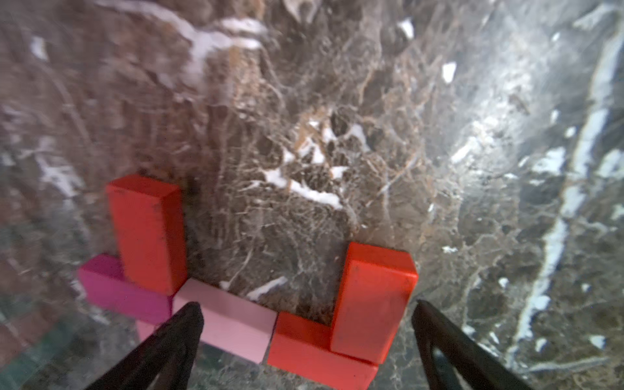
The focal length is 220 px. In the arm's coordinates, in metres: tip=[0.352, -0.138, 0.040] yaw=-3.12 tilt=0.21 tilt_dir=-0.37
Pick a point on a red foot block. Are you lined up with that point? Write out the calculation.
Red foot block: pixel (371, 301)
Going straight down, the gripper lands at: (316, 268)
Gap right in the image ≈ 0.029 m
Gap up in the image ≈ -0.002 m
Image right, in the arm's axes = (cos(yaw), sin(yaw)) = (cos(-3.12), sin(-3.12)) = (-1.000, -0.022)
Image up, in the arm's axes = (-sin(yaw), cos(yaw)) = (0.022, -1.000)
Move = gap right × image right + gap up × image up = 0.029 × (-1.000, -0.022) + (-0.002) × (0.022, -1.000) = (-0.029, 0.001) m
Target = tip + move = (0.352, -0.138) + (-0.029, 0.001) = (0.323, -0.137) m
Length of the move = √((-0.029)² + 0.001²) = 0.029 m
Lined up (within 0.02 m)? 0.029 ≥ 0.02, so no
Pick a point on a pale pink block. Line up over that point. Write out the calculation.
Pale pink block: pixel (233, 320)
Going straight down, the gripper lands at: (316, 268)
Gap right in the image ≈ -0.045 m
Gap up in the image ≈ -0.030 m
Image right, in the arm's axes = (cos(yaw), sin(yaw)) = (cos(-3.12), sin(-3.12)) = (-1.000, -0.022)
Image up, in the arm's axes = (-sin(yaw), cos(yaw)) = (0.022, -1.000)
Move = gap right × image right + gap up × image up = -0.045 × (-1.000, -0.022) + (-0.030) × (0.022, -1.000) = (0.044, 0.031) m
Target = tip + move = (0.352, -0.138) + (0.044, 0.031) = (0.396, -0.107) m
Length of the move = √(0.044² + 0.031²) = 0.054 m
Lined up already (within 0.02 m)? 0.054 ≥ 0.02, so no
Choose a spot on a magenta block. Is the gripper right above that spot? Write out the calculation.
Magenta block: pixel (117, 290)
Going straight down, the gripper lands at: (316, 268)
Gap right in the image ≈ -0.121 m
Gap up in the image ≈ -0.022 m
Image right, in the arm's axes = (cos(yaw), sin(yaw)) = (cos(-3.12), sin(-3.12)) = (-1.000, -0.022)
Image up, in the arm's axes = (-sin(yaw), cos(yaw)) = (0.022, -1.000)
Move = gap right × image right + gap up × image up = -0.121 × (-1.000, -0.022) + (-0.022) × (0.022, -1.000) = (0.121, 0.025) m
Target = tip + move = (0.352, -0.138) + (0.121, 0.025) = (0.473, -0.113) m
Length of the move = √(0.121² + 0.025²) = 0.124 m
Lined up (within 0.02 m)? 0.124 ≥ 0.02, so no
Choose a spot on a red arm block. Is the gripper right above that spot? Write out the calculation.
Red arm block: pixel (148, 233)
Going straight down, the gripper lands at: (316, 268)
Gap right in the image ≈ -0.084 m
Gap up in the image ≈ 0.021 m
Image right, in the arm's axes = (cos(yaw), sin(yaw)) = (cos(-3.12), sin(-3.12)) = (-1.000, -0.022)
Image up, in the arm's axes = (-sin(yaw), cos(yaw)) = (0.022, -1.000)
Move = gap right × image right + gap up × image up = -0.084 × (-1.000, -0.022) + 0.021 × (0.022, -1.000) = (0.084, -0.019) m
Target = tip + move = (0.352, -0.138) + (0.084, -0.019) = (0.436, -0.157) m
Length of the move = √(0.084² + (-0.019)²) = 0.086 m
Lined up (within 0.02 m)? 0.086 ≥ 0.02, so no
